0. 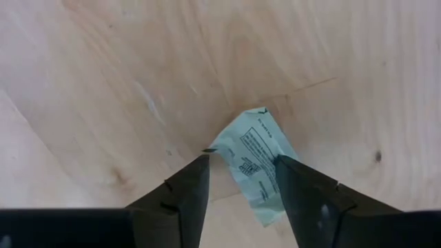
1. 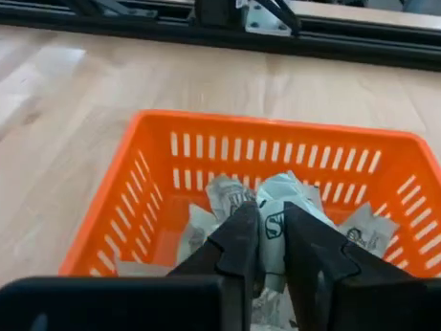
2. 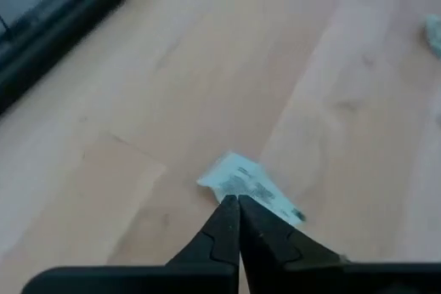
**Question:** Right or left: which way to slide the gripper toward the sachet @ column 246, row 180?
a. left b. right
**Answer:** b

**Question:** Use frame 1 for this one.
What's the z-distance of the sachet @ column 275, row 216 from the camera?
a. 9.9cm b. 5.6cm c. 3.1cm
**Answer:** a

